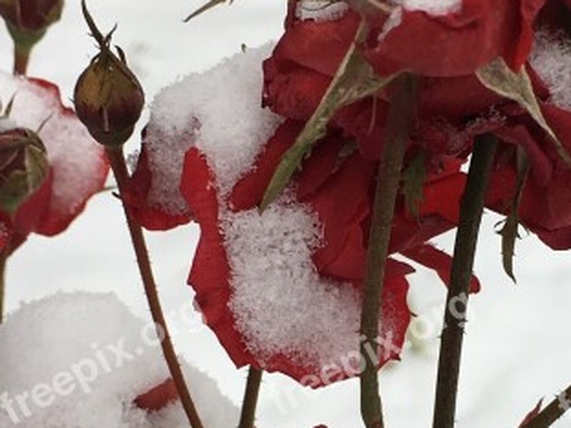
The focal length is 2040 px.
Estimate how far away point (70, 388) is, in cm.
46.6
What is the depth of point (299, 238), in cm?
37.5
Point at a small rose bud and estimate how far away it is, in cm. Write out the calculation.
Pixel: (108, 94)
Edges: (85, 0), (116, 147)
Size in pixels = sqrt((116 - 85)^2 + (147 - 0)^2) = 150 px
True size ≈ 2.9 cm
Depth = focal length * true size / size in pixels = 2040 * 2.9 / 150 = 39.4 cm
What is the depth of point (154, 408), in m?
0.473
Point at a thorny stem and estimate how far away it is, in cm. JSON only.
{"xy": [376, 300], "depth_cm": 34.6}
